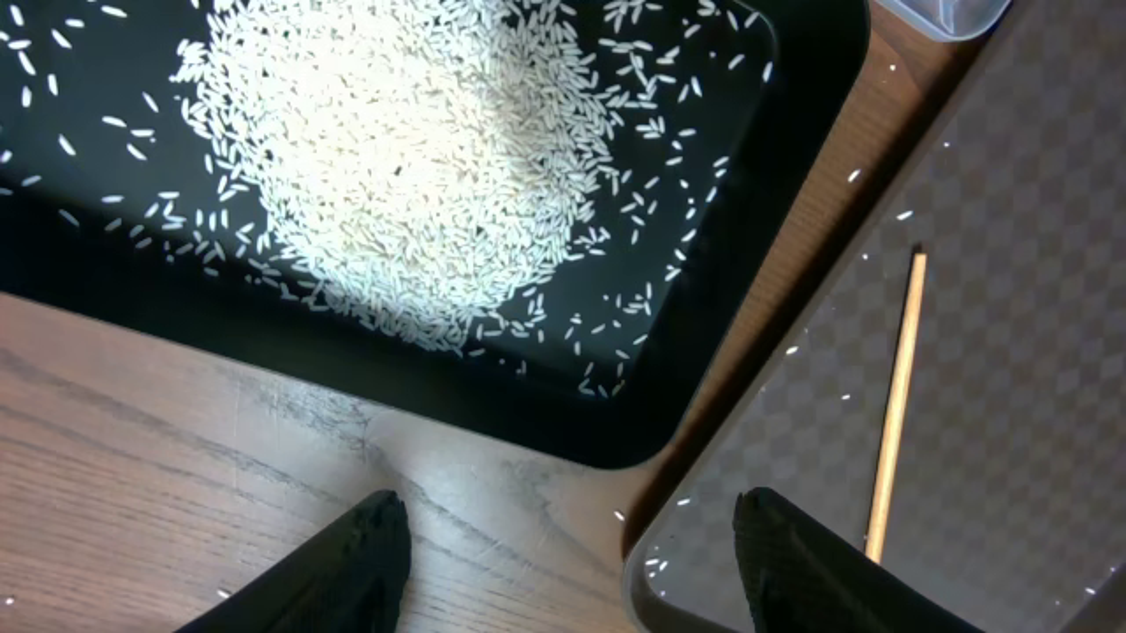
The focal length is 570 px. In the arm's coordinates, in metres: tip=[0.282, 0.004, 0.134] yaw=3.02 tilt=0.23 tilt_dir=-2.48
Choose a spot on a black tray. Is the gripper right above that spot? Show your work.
Black tray: at (76, 269)
Going straight down, the gripper lands at: (507, 298)
Offset right in the picture ≈ -0.149 m
Offset up in the picture ≈ 0.018 m
Picture right, in the arm's axes = (cos(yaw), sin(yaw)) = (cos(3.02), sin(3.02)) = (-0.993, 0.121)
Picture up, in the arm's axes = (-sin(yaw), cos(yaw)) = (-0.121, -0.993)
Move = offset right × picture right + offset up × picture up = -0.149 × (-0.993, 0.121) + 0.018 × (-0.121, -0.993) = (0.146, -0.036) m
Goal = tip + move = (0.282, 0.004) + (0.146, -0.036) = (0.428, -0.032) m
Distance to move = √(0.146² + (-0.036)²) = 0.150 m
Lined up (within 0.02 m)? 0.150 ≥ 0.02, so no
